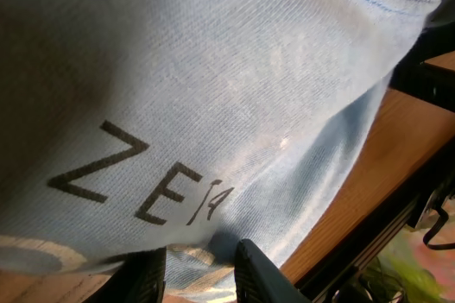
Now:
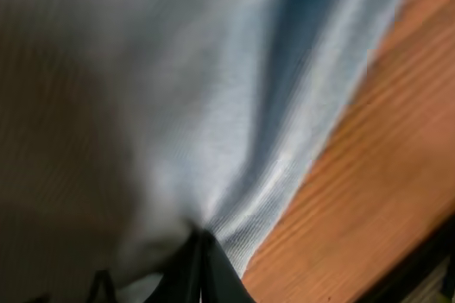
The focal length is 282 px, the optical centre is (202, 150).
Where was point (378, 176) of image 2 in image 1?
[404, 117]
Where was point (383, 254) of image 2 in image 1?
[386, 184]
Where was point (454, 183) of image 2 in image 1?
[428, 141]
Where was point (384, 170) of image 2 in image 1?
[408, 114]
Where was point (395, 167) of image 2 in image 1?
[412, 114]
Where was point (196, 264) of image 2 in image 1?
on the gripper
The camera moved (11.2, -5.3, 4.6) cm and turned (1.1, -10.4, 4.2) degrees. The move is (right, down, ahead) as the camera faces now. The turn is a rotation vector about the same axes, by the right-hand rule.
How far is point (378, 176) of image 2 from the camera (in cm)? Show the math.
Same point in image 1: (404, 117)
Lens distortion: small
With the camera's turn undone = (404, 117) rotated by (-1.1, 10.4, -4.2) degrees = (490, 98)
Shift in x = 490 − 378 = 112 px
Pixels from centre = 490 − 202 = 288 px
Depth = (focal length × move right − pixels from centre × move ahead) / shift = (282 × 11.2 − 288 × 4.6) / 112 = (3158.4 − 1324.8) / 112 = 1833.6 / 112 = 16.4 cm
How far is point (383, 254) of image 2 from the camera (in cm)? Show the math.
Same point in image 1: (386, 184)
Lens distortion: small
With the camera's turn undone = (386, 184) rotated by (-1.1, 10.4, -4.2) degrees = (473, 177)
Shift in x = 473 − 383 = 90 px
Pixels from centre = 473 − 202 = 271 px
Depth = (focal length × move right − pixels from centre × move ahead) / shift = (282 × 11.2 − 271 × 4.6) / 90 = (3158.4 − 1246.6) / 90 = 1911.8 / 90 = 21.2 cm
